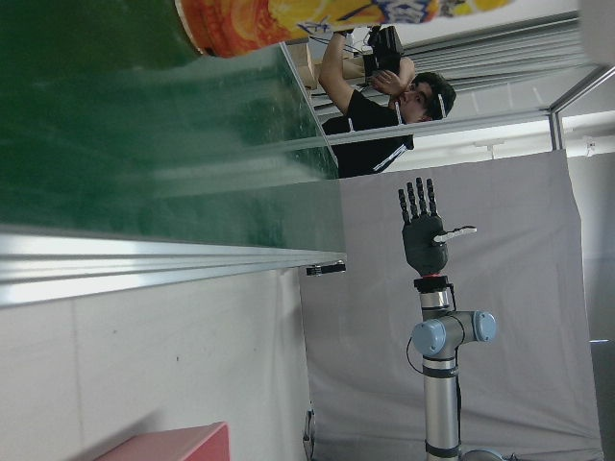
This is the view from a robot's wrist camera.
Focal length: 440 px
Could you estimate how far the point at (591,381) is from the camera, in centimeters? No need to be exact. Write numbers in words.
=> one hundred forty centimetres
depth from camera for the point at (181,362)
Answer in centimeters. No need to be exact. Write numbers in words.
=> sixty-three centimetres
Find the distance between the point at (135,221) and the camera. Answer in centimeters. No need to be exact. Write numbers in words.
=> seventeen centimetres
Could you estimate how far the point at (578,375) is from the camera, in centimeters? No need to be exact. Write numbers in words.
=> one hundred forty-one centimetres
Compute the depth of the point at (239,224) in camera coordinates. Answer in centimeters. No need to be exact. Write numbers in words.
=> thirty-one centimetres
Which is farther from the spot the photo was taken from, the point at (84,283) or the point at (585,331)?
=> the point at (585,331)
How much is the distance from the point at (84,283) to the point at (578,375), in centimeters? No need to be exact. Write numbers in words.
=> one hundred sixty-four centimetres
